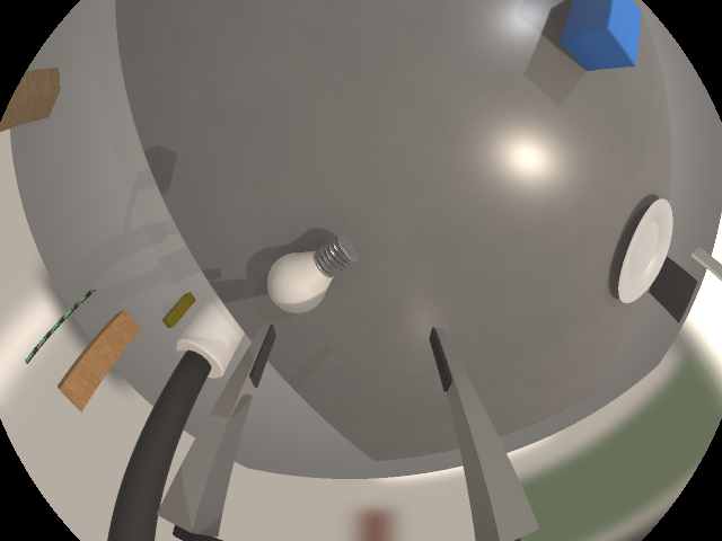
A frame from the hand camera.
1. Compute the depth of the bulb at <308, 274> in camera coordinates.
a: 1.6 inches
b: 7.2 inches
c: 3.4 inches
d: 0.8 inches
b: 7.2 inches
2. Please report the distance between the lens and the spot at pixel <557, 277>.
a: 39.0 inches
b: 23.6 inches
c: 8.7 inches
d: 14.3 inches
c: 8.7 inches
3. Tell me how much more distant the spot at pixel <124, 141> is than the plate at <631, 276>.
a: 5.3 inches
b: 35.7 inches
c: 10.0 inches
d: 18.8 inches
d: 18.8 inches
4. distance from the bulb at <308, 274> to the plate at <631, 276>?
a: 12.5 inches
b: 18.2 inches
b: 18.2 inches
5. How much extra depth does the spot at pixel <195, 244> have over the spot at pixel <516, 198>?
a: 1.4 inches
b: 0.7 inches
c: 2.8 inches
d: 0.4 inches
a: 1.4 inches
